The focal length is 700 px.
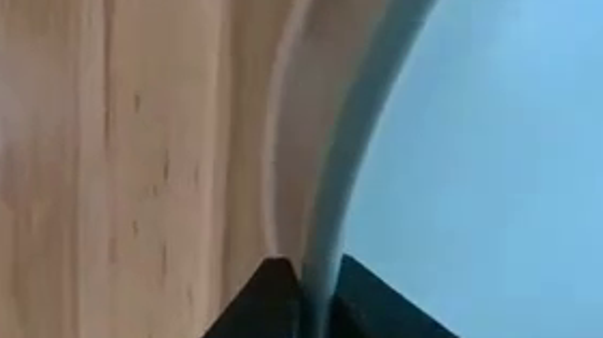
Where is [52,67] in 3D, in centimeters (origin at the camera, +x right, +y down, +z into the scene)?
(-10.0, -4.1, 27.3)

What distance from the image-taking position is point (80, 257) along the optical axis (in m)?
0.30

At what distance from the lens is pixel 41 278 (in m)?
0.30

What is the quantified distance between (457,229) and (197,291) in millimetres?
211

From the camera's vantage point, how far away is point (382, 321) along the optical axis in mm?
82

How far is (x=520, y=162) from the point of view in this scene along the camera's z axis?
137 millimetres

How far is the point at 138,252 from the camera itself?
12.21 inches

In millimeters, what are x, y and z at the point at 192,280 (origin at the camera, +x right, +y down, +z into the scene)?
(-51, 52, 322)

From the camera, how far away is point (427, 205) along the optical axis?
0.422 feet

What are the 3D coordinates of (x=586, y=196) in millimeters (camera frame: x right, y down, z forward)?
(59, 6, 149)

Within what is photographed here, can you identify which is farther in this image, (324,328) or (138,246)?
(138,246)

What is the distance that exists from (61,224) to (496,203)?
21.3 cm

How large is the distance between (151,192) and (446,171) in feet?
0.65

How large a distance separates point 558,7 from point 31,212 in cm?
23.6

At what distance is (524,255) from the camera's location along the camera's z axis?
5.78 inches

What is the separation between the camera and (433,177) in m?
0.13

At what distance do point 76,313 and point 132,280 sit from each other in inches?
1.17

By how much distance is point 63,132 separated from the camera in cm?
28.3

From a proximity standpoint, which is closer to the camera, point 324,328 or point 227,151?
point 324,328

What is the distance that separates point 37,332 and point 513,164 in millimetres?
248
